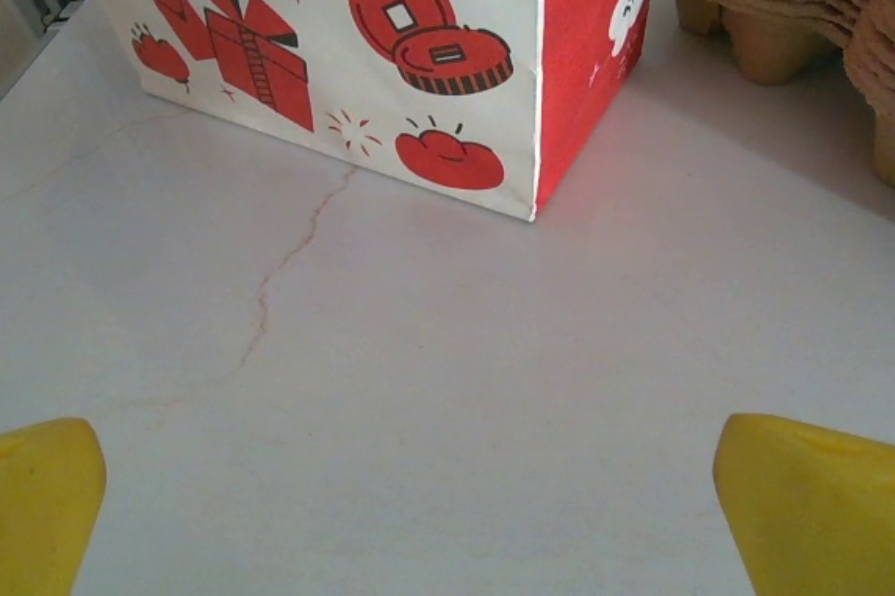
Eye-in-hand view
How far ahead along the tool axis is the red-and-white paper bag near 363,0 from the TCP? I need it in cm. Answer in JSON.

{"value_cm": 11.9}

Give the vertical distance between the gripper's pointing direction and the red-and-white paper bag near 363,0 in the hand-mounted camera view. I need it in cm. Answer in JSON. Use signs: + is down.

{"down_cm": -5.2}

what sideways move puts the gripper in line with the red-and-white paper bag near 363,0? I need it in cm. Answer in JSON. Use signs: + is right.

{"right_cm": -1.2}

